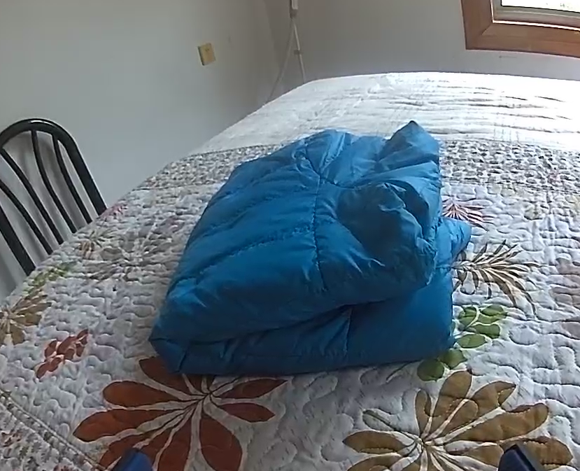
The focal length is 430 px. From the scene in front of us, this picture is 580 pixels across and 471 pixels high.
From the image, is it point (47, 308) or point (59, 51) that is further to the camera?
point (59, 51)

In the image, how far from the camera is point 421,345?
286 millimetres

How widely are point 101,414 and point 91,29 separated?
147.8cm

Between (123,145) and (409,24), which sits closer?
(123,145)

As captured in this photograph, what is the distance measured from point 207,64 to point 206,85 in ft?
0.35

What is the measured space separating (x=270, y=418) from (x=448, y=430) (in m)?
0.12

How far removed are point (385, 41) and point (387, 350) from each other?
1967mm

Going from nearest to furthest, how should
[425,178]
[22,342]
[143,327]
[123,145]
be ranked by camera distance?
[425,178] → [143,327] → [22,342] → [123,145]

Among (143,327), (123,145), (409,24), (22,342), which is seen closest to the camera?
(143,327)

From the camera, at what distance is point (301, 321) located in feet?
0.96

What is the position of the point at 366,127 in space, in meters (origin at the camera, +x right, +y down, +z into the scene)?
(0.139, -0.206, 0.784)

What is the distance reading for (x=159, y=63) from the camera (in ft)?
5.42

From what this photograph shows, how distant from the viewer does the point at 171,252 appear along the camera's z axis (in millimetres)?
545

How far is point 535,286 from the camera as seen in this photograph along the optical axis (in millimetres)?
334

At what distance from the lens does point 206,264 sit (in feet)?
1.12

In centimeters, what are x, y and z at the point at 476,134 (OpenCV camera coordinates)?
(31.1, -18.5, 67.8)

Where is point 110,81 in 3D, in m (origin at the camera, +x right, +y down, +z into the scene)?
(-0.663, -0.601, 1.444)

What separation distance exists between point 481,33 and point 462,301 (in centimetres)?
185.6

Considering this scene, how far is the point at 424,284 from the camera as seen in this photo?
0.28 m

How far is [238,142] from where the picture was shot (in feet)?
3.01

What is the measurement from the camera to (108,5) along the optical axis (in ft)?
4.51

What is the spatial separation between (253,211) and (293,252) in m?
0.09

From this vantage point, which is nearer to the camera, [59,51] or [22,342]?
[22,342]
